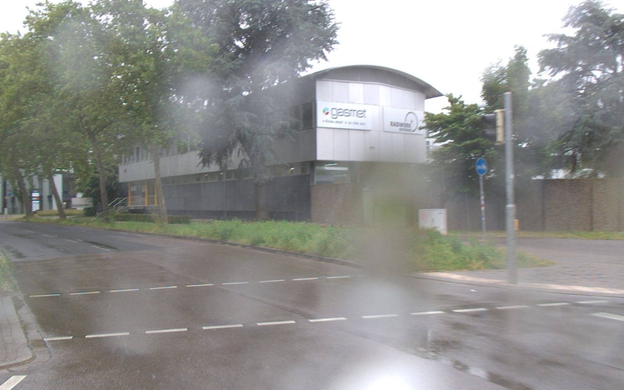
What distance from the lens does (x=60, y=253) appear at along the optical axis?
6494 millimetres

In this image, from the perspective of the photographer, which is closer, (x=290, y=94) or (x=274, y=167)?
(x=290, y=94)

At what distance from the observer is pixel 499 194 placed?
28.7 meters

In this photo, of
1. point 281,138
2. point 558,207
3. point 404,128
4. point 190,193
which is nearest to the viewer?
point 558,207

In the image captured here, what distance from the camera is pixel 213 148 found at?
34.5 meters

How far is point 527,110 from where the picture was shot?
2415 cm

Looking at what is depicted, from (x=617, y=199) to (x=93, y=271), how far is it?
25260mm

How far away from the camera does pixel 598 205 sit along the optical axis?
26361mm

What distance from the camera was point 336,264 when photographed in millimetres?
13627

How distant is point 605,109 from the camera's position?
150ft

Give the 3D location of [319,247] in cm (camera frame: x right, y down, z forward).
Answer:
(20, 132, 1533)

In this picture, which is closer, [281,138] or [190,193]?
[281,138]

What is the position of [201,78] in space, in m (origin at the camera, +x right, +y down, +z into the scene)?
(-5.13, -5.17, 27.09)

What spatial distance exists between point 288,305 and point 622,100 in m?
47.3

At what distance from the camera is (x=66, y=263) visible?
652cm

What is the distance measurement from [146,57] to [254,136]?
811 centimetres

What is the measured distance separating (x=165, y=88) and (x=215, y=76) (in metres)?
2.93

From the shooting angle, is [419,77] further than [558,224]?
Yes

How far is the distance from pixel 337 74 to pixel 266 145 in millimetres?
7102

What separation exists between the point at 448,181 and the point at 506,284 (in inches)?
659

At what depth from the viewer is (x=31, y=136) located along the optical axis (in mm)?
6413

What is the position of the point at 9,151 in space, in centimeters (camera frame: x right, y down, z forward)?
(-317, -43, 607)

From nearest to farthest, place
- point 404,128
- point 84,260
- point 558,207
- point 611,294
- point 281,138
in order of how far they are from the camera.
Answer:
point 84,260
point 611,294
point 558,207
point 281,138
point 404,128
